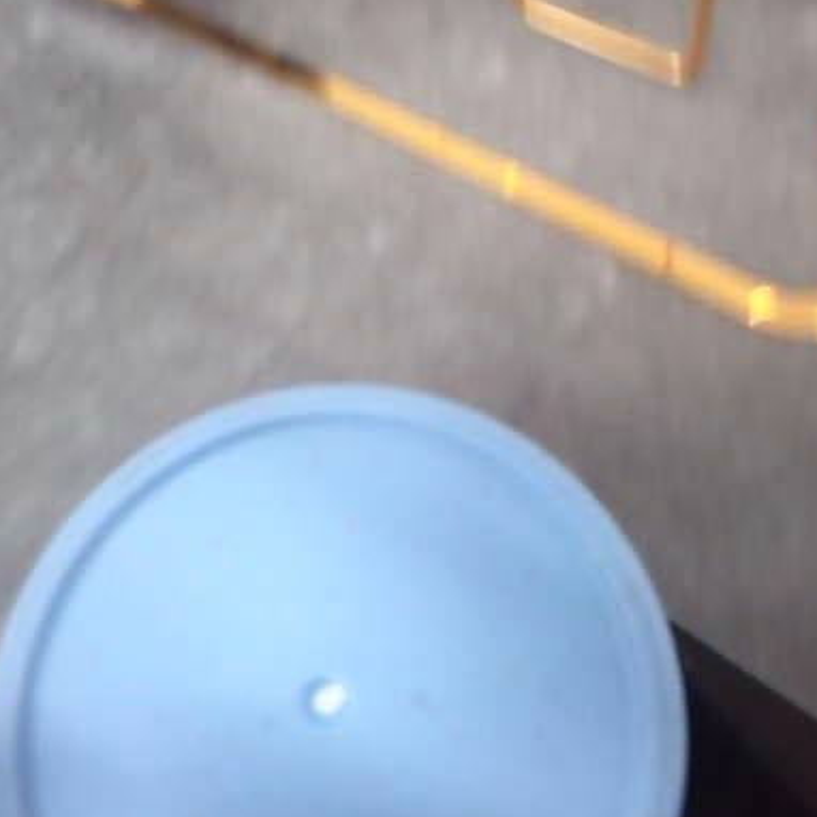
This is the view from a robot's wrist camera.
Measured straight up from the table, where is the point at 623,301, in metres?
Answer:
0.00
